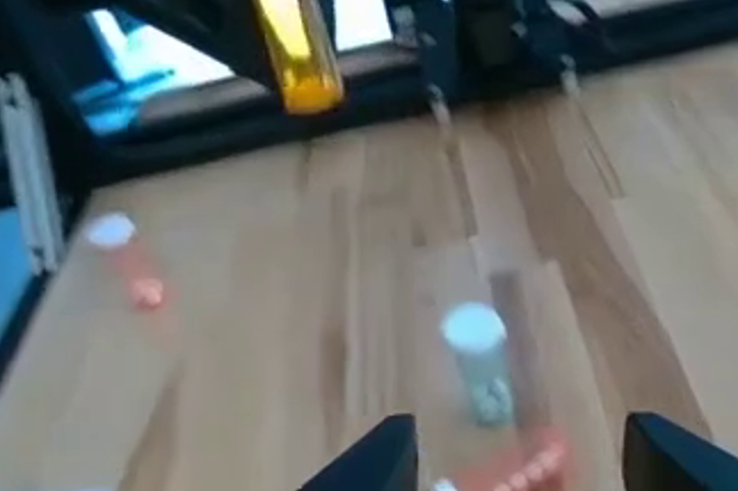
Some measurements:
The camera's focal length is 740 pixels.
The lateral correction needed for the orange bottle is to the left.
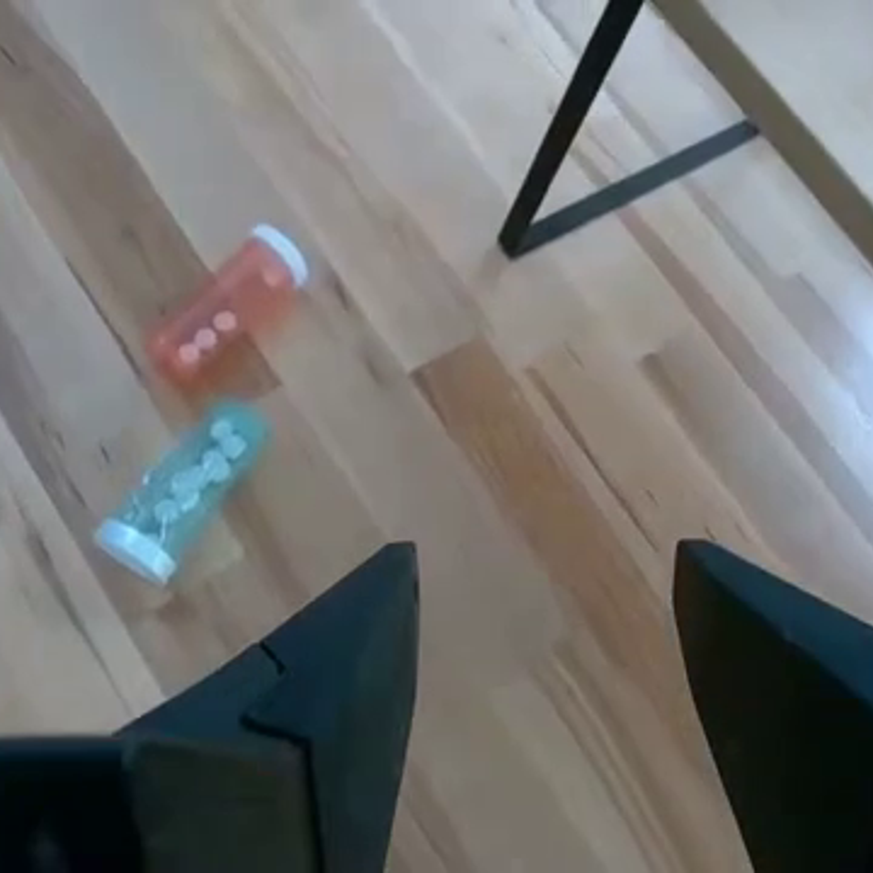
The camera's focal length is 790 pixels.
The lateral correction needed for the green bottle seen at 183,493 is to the left.
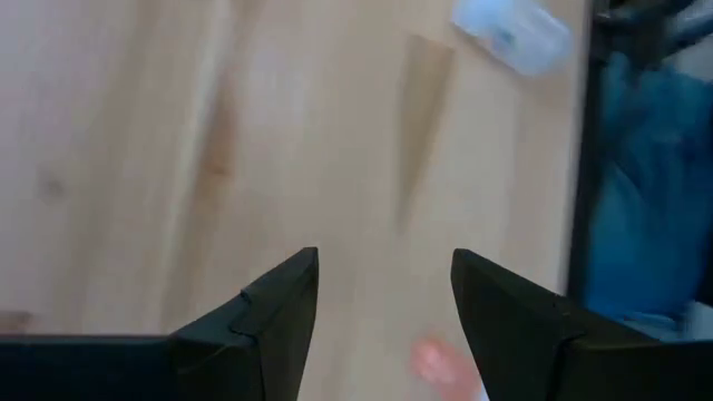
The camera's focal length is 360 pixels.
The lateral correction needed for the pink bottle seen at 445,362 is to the right.
